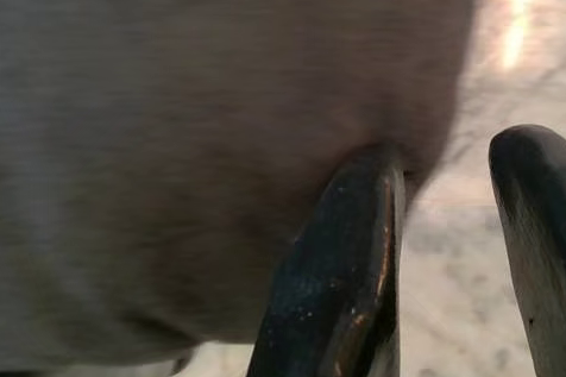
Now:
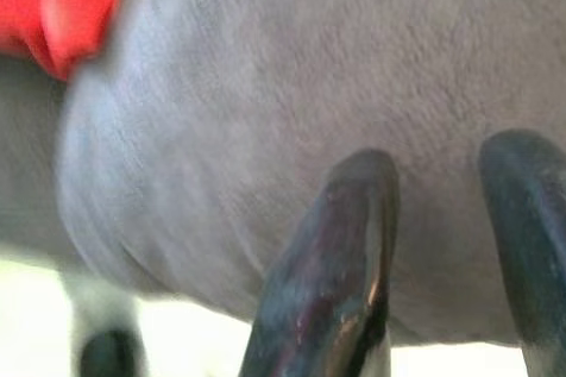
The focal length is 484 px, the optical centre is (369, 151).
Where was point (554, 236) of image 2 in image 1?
on the gripper
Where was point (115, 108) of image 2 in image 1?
out of view
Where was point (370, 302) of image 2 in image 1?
on the gripper
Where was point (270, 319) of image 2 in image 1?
on the gripper
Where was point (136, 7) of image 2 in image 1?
out of view
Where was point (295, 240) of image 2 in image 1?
on the gripper
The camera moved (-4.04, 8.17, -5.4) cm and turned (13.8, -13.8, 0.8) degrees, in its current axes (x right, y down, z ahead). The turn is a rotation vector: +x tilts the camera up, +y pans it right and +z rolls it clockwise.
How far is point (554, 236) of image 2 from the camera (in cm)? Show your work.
Match in image 1: it moves with the camera, so can't triangulate
Depth ≈ 6.4 cm
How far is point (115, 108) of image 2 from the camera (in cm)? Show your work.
Match in image 1: out of view, so can't triangulate
Depth ≈ 17.7 cm
